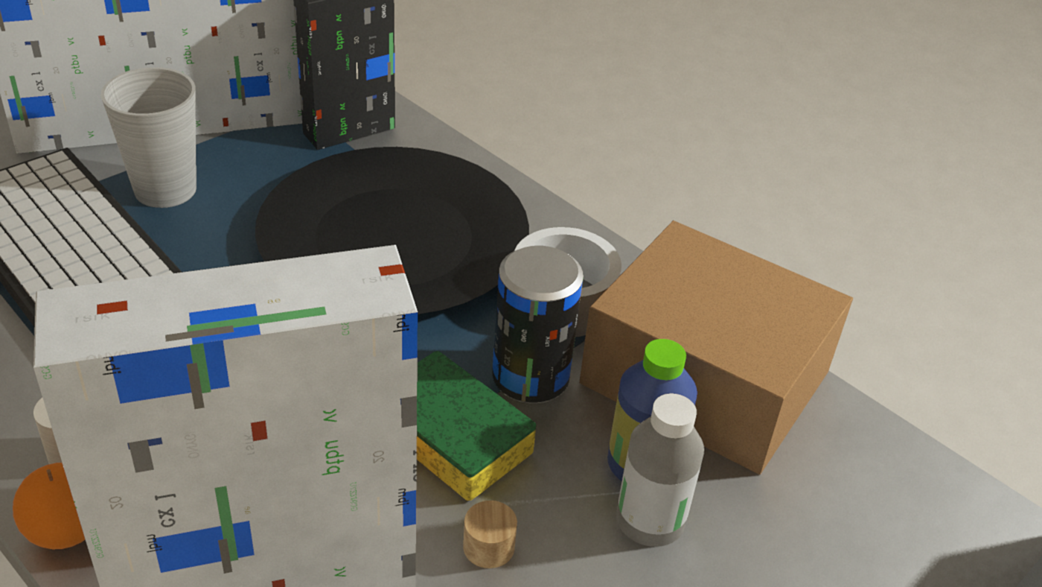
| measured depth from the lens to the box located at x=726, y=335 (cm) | 91.0 |
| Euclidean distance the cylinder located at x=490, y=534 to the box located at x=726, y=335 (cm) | 24.7 |
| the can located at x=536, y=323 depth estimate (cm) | 89.6 |
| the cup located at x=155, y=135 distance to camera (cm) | 106.0 |
